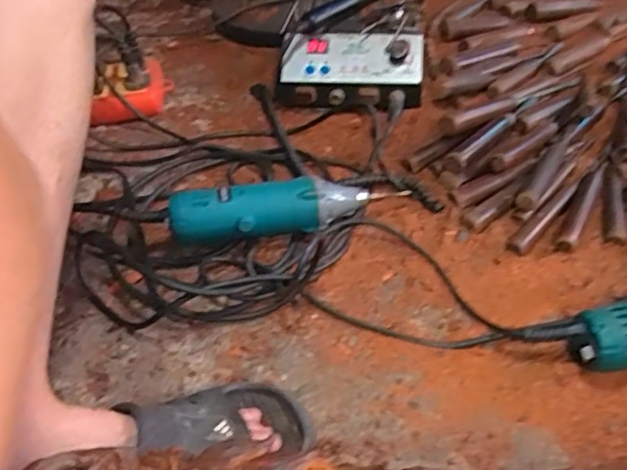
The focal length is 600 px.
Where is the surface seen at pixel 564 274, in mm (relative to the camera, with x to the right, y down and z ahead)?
(236, 38, 553)

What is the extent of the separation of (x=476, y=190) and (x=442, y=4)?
0.52 meters

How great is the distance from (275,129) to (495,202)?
11.37 inches

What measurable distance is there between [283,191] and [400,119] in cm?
22.9

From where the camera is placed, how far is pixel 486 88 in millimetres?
766

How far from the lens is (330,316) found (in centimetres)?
54.0

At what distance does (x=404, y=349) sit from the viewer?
51.0 centimetres

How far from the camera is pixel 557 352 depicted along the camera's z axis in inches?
19.40

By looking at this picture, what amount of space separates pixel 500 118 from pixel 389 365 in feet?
1.10

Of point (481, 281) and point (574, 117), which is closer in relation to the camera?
point (481, 281)

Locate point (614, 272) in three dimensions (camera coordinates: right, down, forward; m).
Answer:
(0.284, 0.036, 0.553)

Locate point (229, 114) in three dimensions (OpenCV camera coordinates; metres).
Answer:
(-0.110, -0.159, 0.799)

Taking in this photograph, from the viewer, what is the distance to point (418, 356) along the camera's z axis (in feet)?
1.66

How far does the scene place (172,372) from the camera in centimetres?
52.0

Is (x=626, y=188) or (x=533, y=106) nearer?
(x=626, y=188)

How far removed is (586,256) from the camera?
0.57m

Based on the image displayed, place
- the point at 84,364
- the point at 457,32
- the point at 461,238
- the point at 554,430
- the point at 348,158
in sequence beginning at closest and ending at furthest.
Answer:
the point at 554,430 → the point at 84,364 → the point at 461,238 → the point at 348,158 → the point at 457,32

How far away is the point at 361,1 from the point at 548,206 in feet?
1.22

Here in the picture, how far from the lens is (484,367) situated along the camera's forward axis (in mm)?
493

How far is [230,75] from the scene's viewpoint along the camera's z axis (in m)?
0.86

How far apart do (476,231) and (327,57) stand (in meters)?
0.30

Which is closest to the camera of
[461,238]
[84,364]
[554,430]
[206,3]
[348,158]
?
[554,430]

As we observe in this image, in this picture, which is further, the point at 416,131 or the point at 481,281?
the point at 416,131
